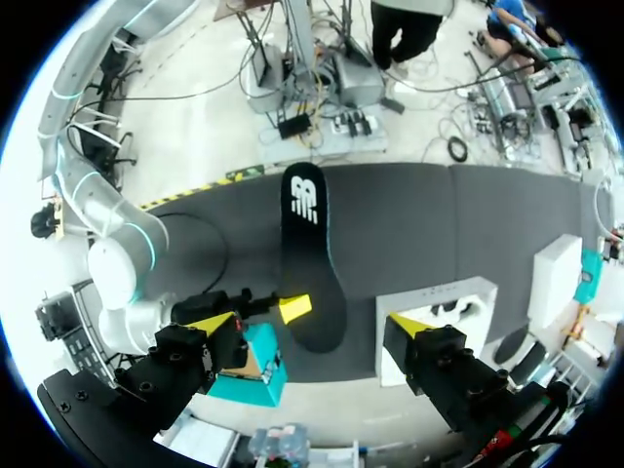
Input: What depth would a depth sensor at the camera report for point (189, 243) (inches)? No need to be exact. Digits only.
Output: 23
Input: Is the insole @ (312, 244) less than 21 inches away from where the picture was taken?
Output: yes
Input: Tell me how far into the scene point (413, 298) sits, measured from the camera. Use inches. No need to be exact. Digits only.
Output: 19
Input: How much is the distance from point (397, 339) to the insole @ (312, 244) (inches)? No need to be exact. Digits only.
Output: 6
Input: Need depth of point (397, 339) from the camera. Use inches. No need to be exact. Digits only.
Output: 4
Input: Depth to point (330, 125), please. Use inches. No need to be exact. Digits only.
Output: 43
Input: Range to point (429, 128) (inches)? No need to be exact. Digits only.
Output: 44
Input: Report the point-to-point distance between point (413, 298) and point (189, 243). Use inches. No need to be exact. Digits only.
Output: 27
